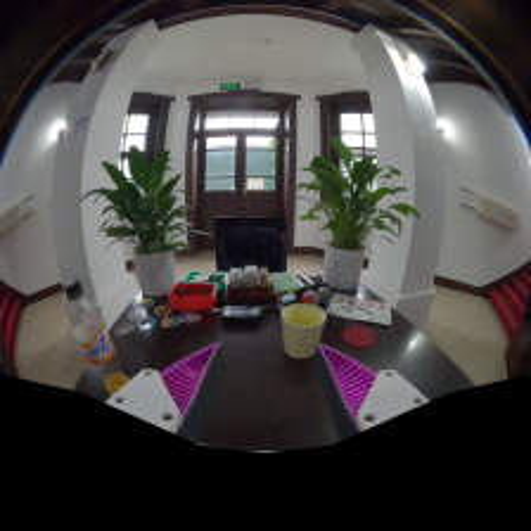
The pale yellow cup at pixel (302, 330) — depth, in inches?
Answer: 15.0 in.
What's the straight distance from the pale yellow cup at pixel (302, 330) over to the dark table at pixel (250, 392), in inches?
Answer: 6.1 in.
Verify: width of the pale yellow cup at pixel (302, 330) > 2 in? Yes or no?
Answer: Yes.
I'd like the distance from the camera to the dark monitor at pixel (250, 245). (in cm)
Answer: 114.6 cm.
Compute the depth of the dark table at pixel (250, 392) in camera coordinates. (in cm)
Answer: 32.7 cm.
